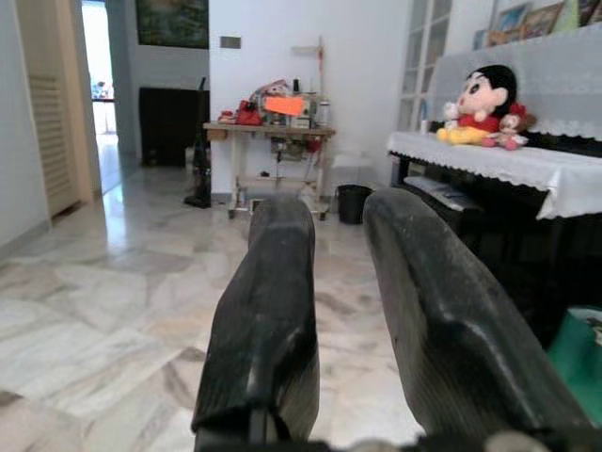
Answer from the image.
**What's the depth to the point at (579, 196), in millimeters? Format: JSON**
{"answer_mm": 1243}

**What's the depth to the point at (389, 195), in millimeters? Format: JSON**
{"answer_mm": 87}

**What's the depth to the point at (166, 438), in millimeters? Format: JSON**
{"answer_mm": 993}

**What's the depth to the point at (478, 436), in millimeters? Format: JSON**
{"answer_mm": 62}

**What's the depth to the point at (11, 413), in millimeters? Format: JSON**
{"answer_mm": 1036}

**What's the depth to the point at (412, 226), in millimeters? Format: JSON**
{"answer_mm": 72}

